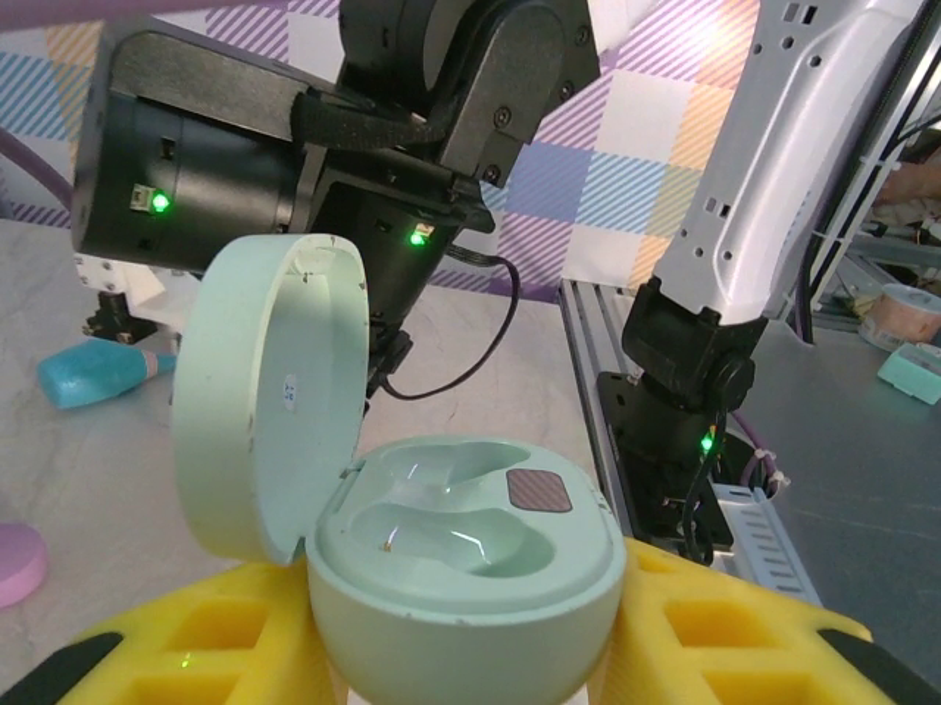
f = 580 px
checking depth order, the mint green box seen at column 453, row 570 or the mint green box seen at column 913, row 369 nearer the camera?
mint green box seen at column 453, row 570
